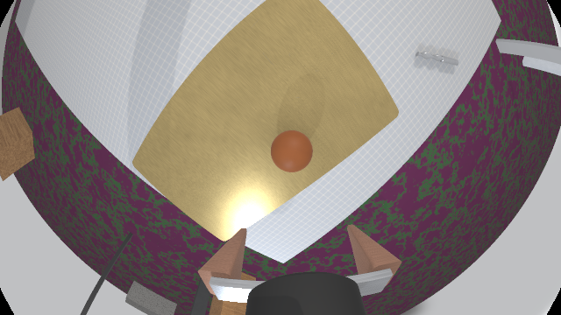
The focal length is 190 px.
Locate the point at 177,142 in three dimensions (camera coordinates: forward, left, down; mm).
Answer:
(282, 167, -25)

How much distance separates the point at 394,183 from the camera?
1055 mm

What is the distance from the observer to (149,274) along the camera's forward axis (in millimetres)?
1632

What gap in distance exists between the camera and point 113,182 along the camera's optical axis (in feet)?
3.493

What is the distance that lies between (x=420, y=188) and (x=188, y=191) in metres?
1.378

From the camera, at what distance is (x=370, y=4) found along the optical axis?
0.192m

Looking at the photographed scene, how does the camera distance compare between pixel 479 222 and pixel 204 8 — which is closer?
pixel 204 8

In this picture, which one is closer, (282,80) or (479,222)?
(282,80)

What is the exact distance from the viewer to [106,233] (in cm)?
135.8

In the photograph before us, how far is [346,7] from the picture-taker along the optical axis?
19.8cm

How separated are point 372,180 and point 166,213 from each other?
4.420 feet

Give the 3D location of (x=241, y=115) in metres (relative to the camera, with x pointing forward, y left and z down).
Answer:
(0.265, 0.055, -0.060)

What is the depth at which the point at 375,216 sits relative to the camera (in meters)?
1.168

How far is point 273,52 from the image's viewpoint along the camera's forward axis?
229 millimetres

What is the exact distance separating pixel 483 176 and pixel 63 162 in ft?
13.058

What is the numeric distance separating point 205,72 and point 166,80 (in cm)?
6.8
